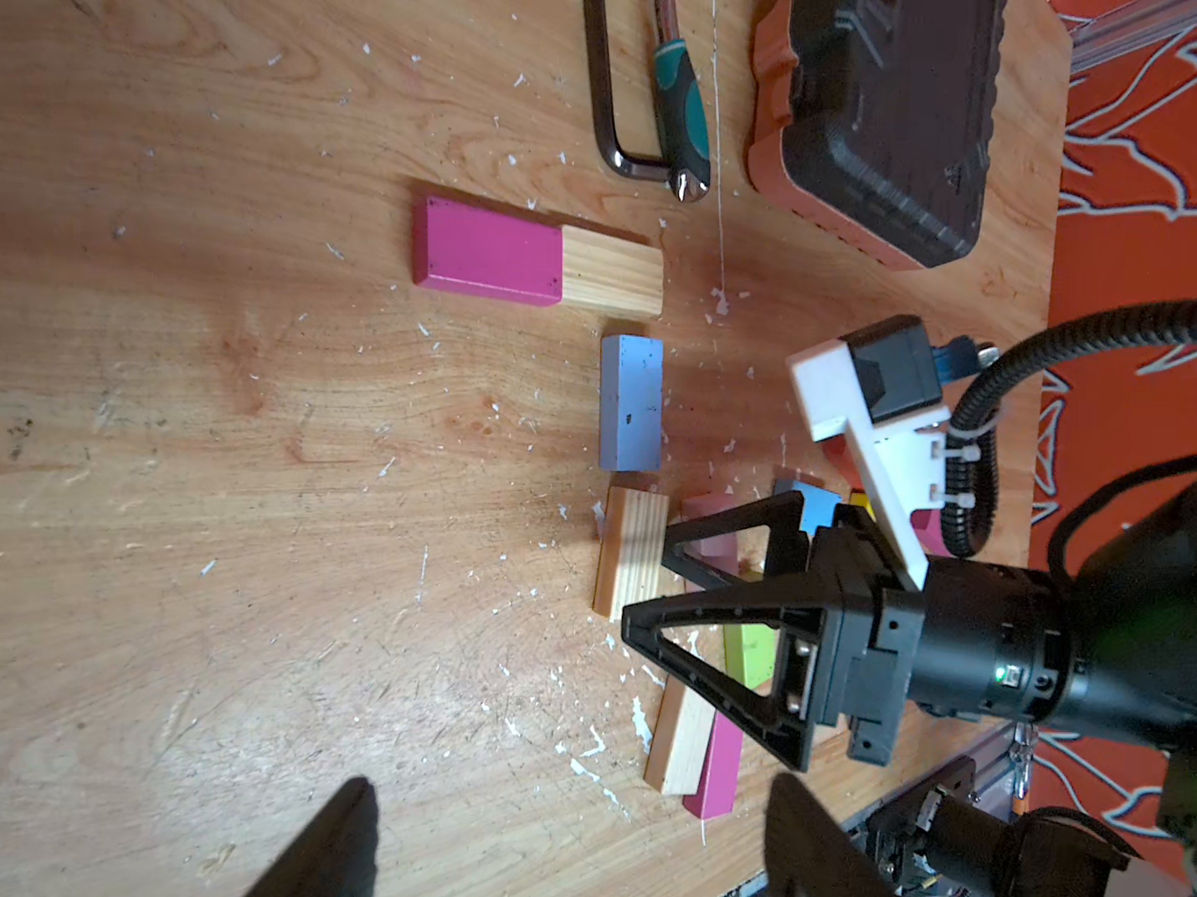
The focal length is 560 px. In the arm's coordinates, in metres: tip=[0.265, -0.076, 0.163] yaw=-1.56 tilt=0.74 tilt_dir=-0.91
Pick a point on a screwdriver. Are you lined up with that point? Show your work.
Screwdriver: pixel (680, 103)
Spot straight below the gripper: (349, 613)
Error right in the picture ≈ 0.149 m
Error up in the picture ≈ 0.210 m
Picture right, in the arm's axes = (cos(yaw), sin(yaw)) = (cos(-1.56), sin(-1.56)) = (0.011, -1.000)
Picture up, in the arm's axes = (-sin(yaw), cos(yaw)) = (1.000, 0.011)
Move = error right · picture right + error up · picture up = 0.149 · (0.011, -1.000) + 0.210 · (1.000, 0.011) = (0.212, -0.147) m
Goal = tip + move = (0.265, -0.076) + (0.212, -0.147) = (0.477, -0.223) m
Length of the move = √(0.212² + (-0.147)²) = 0.258 m
Lined up (within 0.02 m)? 0.258 ≥ 0.02, so no
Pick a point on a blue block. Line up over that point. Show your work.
Blue block: pixel (633, 404)
Spot straight below the gripper: (349, 613)
Error right in the picture ≈ 0.128 m
Error up in the picture ≈ 0.078 m
Picture right, in the arm's axes = (cos(yaw), sin(yaw)) = (cos(-1.56), sin(-1.56)) = (0.011, -1.000)
Picture up, in the arm's axes = (-sin(yaw), cos(yaw)) = (1.000, 0.011)
Move = error right · picture right + error up · picture up = 0.128 · (0.011, -1.000) + 0.078 · (1.000, 0.011) = (0.079, -0.127) m
Goal = tip + move = (0.265, -0.076) + (0.079, -0.127) = (0.344, -0.203) m
Length of the move = √(0.079² + (-0.127)²) = 0.150 m
Lined up to begin with (within 0.02 m)? 0.150 ≥ 0.02, so no
